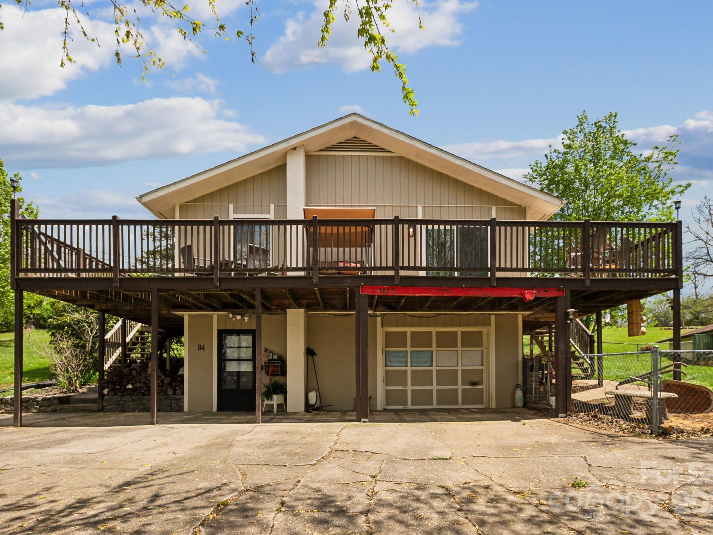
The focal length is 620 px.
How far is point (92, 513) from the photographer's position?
5.92 m

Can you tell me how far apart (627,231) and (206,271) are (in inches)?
324

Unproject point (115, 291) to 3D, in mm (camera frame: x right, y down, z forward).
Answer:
(-4999, 503, 13038)

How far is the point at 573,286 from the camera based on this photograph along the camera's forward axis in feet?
39.6

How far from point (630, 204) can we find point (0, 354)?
28845 millimetres

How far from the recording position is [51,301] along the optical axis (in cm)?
1960

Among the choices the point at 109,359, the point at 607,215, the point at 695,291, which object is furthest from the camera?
the point at 695,291

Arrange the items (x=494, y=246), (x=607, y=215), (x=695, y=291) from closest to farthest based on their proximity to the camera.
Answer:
(x=494, y=246) → (x=607, y=215) → (x=695, y=291)

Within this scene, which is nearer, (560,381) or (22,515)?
(22,515)

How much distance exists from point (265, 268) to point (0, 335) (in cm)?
2857

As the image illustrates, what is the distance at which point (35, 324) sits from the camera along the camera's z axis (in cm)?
3814

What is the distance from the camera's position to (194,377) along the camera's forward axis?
15.0 meters

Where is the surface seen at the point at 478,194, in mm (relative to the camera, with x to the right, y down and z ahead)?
(2959, -1766, 15062)

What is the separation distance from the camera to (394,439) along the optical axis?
9.71 metres

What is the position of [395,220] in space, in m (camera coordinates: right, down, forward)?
(0.74, -0.88, 11.61)

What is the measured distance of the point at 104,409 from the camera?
15.1 meters

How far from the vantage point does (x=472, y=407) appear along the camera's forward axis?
15330 mm

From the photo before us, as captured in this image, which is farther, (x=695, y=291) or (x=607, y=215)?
(x=695, y=291)

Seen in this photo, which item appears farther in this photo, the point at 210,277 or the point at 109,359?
the point at 109,359

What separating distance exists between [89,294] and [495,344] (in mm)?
9451

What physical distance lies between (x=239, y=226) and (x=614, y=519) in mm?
10783

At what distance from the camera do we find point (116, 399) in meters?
15.3

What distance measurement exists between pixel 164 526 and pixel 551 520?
3458 mm
